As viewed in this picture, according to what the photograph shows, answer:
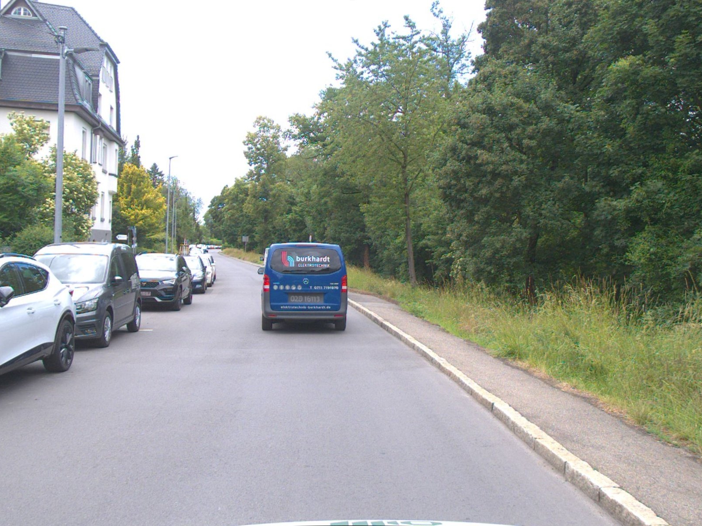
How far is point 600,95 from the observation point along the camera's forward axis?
19.1 meters

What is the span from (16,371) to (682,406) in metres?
6.69

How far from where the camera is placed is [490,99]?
20.8m

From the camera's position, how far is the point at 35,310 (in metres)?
8.57

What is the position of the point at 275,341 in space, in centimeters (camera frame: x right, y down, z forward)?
(-128, 126, 1200)

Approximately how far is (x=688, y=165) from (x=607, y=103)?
15.4 ft

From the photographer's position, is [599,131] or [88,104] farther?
[88,104]

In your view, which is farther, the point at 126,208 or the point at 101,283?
the point at 126,208

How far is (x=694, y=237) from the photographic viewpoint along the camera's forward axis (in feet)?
54.8

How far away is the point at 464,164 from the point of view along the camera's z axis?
21479mm

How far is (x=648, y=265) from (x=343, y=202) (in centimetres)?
5093

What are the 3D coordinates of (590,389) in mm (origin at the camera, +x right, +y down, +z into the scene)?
(2669, 1352, 7917)

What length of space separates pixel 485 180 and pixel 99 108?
3301cm

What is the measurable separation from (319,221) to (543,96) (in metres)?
56.8

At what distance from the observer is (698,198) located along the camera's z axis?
17511mm

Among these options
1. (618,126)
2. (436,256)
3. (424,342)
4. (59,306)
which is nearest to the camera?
(59,306)

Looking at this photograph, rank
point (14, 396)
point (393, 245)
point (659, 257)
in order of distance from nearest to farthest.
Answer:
point (14, 396) < point (659, 257) < point (393, 245)

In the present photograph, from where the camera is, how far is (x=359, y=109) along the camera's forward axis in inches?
1439

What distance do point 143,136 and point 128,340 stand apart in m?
65.3

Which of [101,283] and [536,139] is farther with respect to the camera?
[536,139]

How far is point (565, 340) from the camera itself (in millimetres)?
10384

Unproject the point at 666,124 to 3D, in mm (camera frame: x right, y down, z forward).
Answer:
(7872, -3285, 17661)

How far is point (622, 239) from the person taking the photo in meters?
19.7
